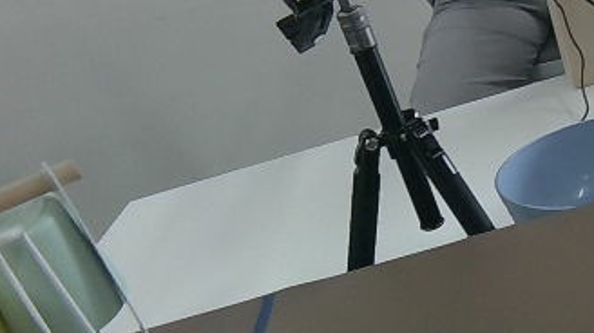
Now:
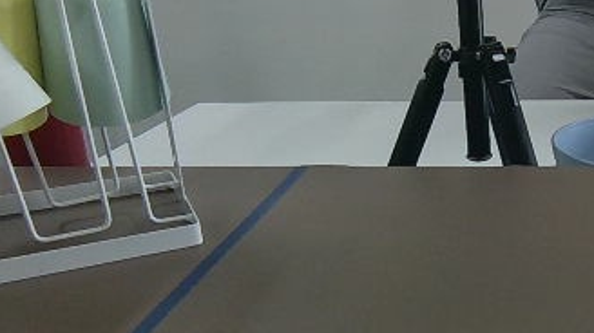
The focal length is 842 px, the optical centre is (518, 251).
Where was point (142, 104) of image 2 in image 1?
[102, 305]
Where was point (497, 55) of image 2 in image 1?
[421, 131]
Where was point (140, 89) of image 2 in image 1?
[98, 297]
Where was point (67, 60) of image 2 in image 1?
[20, 300]
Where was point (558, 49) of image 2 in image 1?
[462, 43]
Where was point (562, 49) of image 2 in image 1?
[466, 42]
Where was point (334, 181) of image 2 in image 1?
[305, 306]
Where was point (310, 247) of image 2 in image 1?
out of view
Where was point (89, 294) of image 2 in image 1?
out of view
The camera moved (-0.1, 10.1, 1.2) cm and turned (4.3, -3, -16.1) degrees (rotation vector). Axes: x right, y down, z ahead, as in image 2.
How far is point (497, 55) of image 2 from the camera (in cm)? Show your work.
In image 1: (421, 131)
Lens distortion: small
Corrected for the turn = (421, 131) rotated by (-4.3, 3, 16.1) degrees = (493, 179)
Disparity in y = 179 - 55 = 124 px
Pixels from centre = 179 - 251 = -72 px
Depth = (focal length × move down - pixels from centre × move ahead) / disparity = (842 × 10.1 - (-72) × 1.2) / 124 = (8504.2 - (-86.4)) / 124 = 8590.6 / 124 = 69.3 cm
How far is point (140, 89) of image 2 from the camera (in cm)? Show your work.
In image 1: (98, 297)
Lens distortion: small
Corrected for the turn = (98, 297) rotated by (-4.3, 3, 16.1) degrees = (145, 248)
Disparity in y = 248 - 89 = 159 px
Pixels from centre = 248 - 251 = -3 px
Depth = (focal length × move down - pixels from centre × move ahead) / disparity = (842 × 10.1 - (-3) × 1.2) / 159 = (8504.2 - (-3.6)) / 159 = 8507.8 / 159 = 53.5 cm
